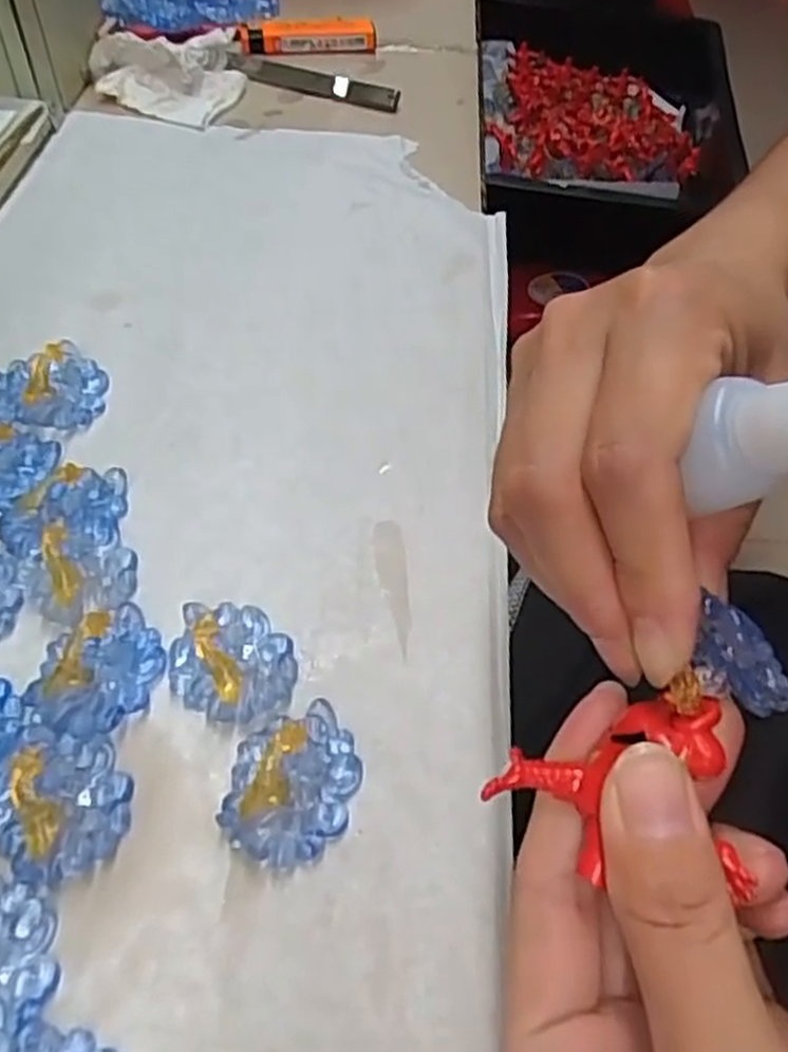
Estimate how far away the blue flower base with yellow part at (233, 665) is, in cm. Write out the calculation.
Opposite edges: (169, 665), (297, 665)
True span ≈ 3.5 cm
Span in pixels = 297 − 169 = 128 px
Focal length ≈ 840 px
Depth = focal length × true span / span in pixels = 840 × 3.5 / 128 = 23.0 cm
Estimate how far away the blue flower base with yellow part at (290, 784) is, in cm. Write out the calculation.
Opposite edges: (312, 702), (312, 862)
True span ≈ 3.9 cm
Span in pixels = 862 − 702 = 160 px
Depth = focal length × true span / span in pixels = 840 × 3.9 / 160 = 20.5 cm
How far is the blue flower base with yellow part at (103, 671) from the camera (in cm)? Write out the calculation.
Opposite edges: (40, 723), (155, 630)
True span ≈ 3.9 cm
Span in pixels = √((155 − 40)² + (723 − 630)²) = 148 px
Depth = focal length × true span / span in pixels = 840 × 3.9 / 148 = 22.1 cm
